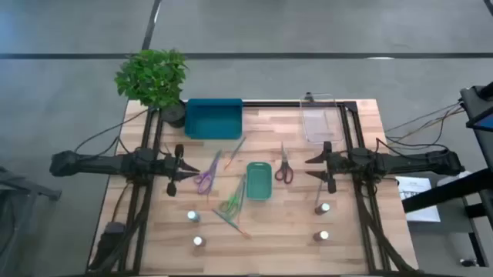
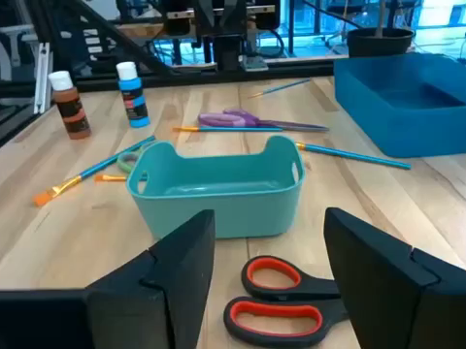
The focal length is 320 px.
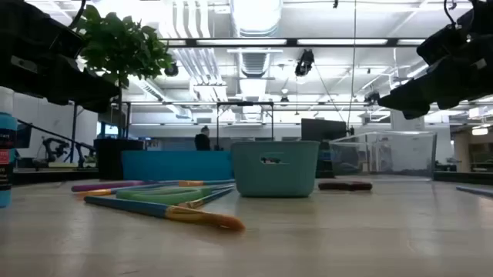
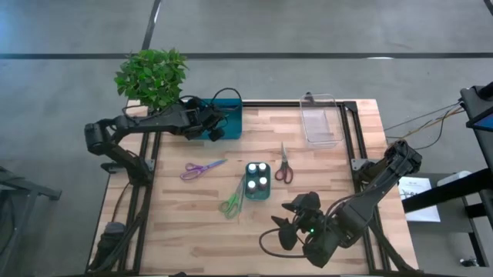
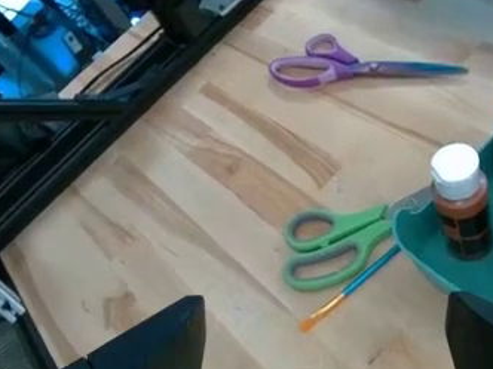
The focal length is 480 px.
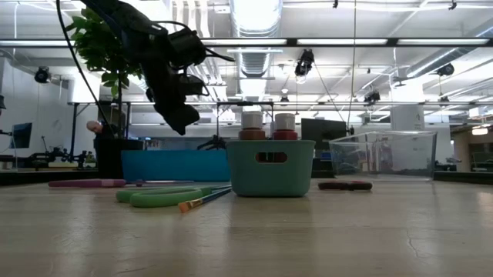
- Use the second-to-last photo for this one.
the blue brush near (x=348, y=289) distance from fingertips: 269 mm
